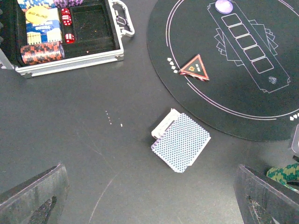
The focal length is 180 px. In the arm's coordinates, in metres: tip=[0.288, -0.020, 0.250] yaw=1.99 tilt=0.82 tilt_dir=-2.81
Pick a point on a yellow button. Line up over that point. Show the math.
Yellow button: pixel (39, 13)
Spot straight below the gripper: (139, 182)
Gap right in the image: about -0.224 m
Gap up in the image: about 0.332 m
Image right, in the arm's axes = (cos(yaw), sin(yaw)) = (cos(1.99), sin(1.99)) = (-0.407, 0.913)
Image up, in the arm's axes = (-sin(yaw), cos(yaw)) = (-0.913, -0.407)
Move = gap right * image right + gap up * image up = -0.224 * (-0.407, 0.913) + 0.332 * (-0.913, -0.407) = (-0.212, -0.340) m
New position = tip + move = (0.288, -0.020) + (-0.212, -0.340) = (0.076, -0.360) m
Distance to move = sqrt((-0.212)^2 + (-0.340)^2) = 0.401 m
Lined up before the move (within 0.02 m)? 0.401 >= 0.02, so no
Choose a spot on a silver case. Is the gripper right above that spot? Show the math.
Silver case: pixel (70, 57)
Spot straight below the gripper: (139, 182)
Gap right in the image: about -0.148 m
Gap up in the image: about 0.238 m
Image right, in the arm's axes = (cos(yaw), sin(yaw)) = (cos(1.99), sin(1.99)) = (-0.407, 0.913)
Image up, in the arm's axes = (-sin(yaw), cos(yaw)) = (-0.913, -0.407)
Move = gap right * image right + gap up * image up = -0.148 * (-0.407, 0.913) + 0.238 * (-0.913, -0.407) = (-0.157, -0.232) m
New position = tip + move = (0.288, -0.020) + (-0.157, -0.232) = (0.131, -0.252) m
Distance to move = sqrt((-0.157)^2 + (-0.232)^2) = 0.280 m
Lined up (within 0.02 m)? 0.280 >= 0.02, so no
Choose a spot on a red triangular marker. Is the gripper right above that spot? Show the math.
Red triangular marker: pixel (196, 67)
Spot straight below the gripper: (139, 182)
Gap right in the image: about 0.115 m
Gap up in the image: about 0.233 m
Image right, in the arm's axes = (cos(yaw), sin(yaw)) = (cos(1.99), sin(1.99)) = (-0.407, 0.913)
Image up, in the arm's axes = (-sin(yaw), cos(yaw)) = (-0.913, -0.407)
Move = gap right * image right + gap up * image up = 0.115 * (-0.407, 0.913) + 0.233 * (-0.913, -0.407) = (-0.260, 0.010) m
New position = tip + move = (0.288, -0.020) + (-0.260, 0.010) = (0.028, -0.010) m
Distance to move = sqrt((-0.260)^2 + 0.010^2) = 0.260 m
Lined up (within 0.02 m)? 0.260 >= 0.02, so no
